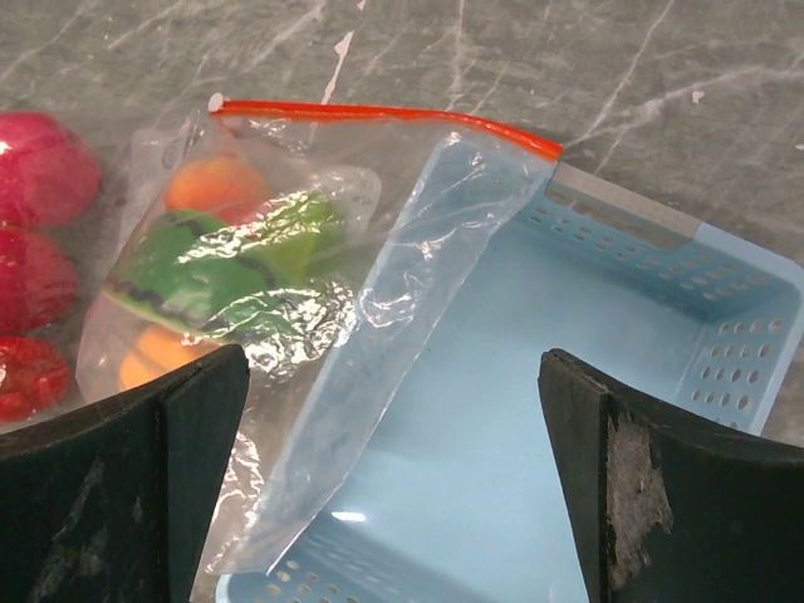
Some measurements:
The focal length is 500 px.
Say how far the tool tip is from the red-orange zipper near (548, 150). Give it in metres. Reply in plain English.
Answer:
About 0.176 m from the red-orange zipper near (548, 150).
Operator question: is the orange ball near (205, 185) on the right of the gripper?
Answer:
No
What's the approach-axis offset to the orange ball near (205, 185) from the fingertips? Give it in metres. Reply in plain English.
Answer:
About 0.160 m along the axis.
